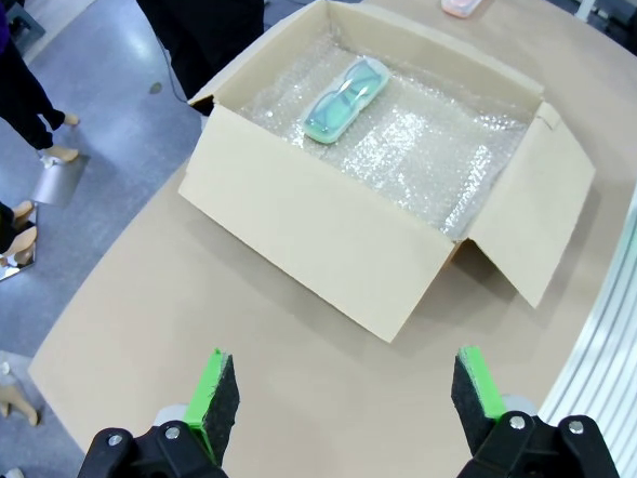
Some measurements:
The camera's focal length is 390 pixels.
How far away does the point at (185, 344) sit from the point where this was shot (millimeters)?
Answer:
about 461 millimeters
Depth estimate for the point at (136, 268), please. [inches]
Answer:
about 19.9 inches
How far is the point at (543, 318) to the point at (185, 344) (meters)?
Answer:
about 0.454 meters
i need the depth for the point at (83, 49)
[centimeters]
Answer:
about 212.9 centimeters
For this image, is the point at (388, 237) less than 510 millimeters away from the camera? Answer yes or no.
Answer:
yes
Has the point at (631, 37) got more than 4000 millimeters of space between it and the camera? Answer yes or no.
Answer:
no
